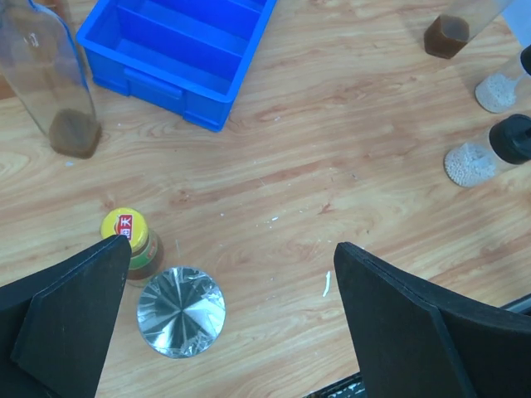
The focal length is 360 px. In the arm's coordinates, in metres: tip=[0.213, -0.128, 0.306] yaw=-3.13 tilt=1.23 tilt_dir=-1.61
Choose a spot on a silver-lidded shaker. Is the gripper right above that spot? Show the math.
Silver-lidded shaker: pixel (181, 311)
Going straight down, the gripper lands at: (202, 288)
Offset right in the image ~ -0.015 m
Offset up in the image ~ -0.019 m
Image right, in the arm's axes = (cos(yaw), sin(yaw)) = (cos(-3.13), sin(-3.13)) = (-1.000, -0.012)
Image up, in the arm's axes = (-sin(yaw), cos(yaw)) = (0.012, -1.000)
Move = offset right * image right + offset up * image up = -0.015 * (-1.000, -0.012) + (-0.019) * (0.012, -1.000) = (0.015, 0.019) m
New position = tip + move = (0.213, -0.128) + (0.015, 0.019) = (0.228, -0.109) m
Distance to move = sqrt(0.015**2 + 0.019**2) = 0.024 m
Lined up (within 0.02 m)? 0.024 >= 0.02, so no
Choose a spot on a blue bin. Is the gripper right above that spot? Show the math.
Blue bin: pixel (172, 41)
Going straight down, the gripper lands at: (202, 288)
Offset right in the image ~ -0.051 m
Offset up in the image ~ 0.337 m
Image right, in the arm's axes = (cos(yaw), sin(yaw)) = (cos(-3.13), sin(-3.13)) = (-1.000, -0.012)
Image up, in the arm's axes = (-sin(yaw), cos(yaw)) = (0.012, -1.000)
Move = offset right * image right + offset up * image up = -0.051 * (-1.000, -0.012) + 0.337 * (0.012, -1.000) = (0.055, -0.336) m
New position = tip + move = (0.213, -0.128) + (0.055, -0.336) = (0.268, -0.464) m
Distance to move = sqrt(0.055**2 + (-0.336)**2) = 0.340 m
Lined up (within 0.02 m)? 0.340 >= 0.02, so no
